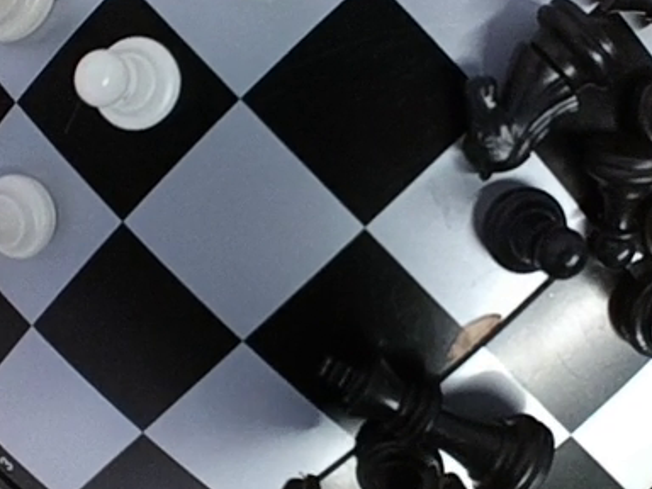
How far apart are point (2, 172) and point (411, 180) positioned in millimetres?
79

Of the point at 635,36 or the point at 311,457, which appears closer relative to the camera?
the point at 635,36

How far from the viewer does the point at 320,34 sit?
0.314 feet

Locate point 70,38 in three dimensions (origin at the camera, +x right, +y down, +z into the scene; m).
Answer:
(-0.048, -0.037, 0.096)

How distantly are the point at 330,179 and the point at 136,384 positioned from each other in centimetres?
5.7

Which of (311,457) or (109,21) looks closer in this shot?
(109,21)

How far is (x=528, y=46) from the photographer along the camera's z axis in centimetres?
8.6

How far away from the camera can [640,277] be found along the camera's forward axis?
105mm

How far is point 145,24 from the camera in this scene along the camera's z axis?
95 mm

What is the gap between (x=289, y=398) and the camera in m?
0.112

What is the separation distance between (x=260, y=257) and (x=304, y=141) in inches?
0.87

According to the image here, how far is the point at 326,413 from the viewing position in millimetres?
113

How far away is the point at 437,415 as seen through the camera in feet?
0.328

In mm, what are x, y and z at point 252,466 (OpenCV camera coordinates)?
(-16, 46, 116)

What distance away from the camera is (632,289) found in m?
0.105

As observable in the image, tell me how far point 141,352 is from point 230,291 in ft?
0.075

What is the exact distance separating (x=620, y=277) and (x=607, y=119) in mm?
32

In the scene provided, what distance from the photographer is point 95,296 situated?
0.353 ft

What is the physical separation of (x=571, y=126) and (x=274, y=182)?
0.055 metres

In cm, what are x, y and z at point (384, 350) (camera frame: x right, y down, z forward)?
(1.1, 2.0, 10.9)
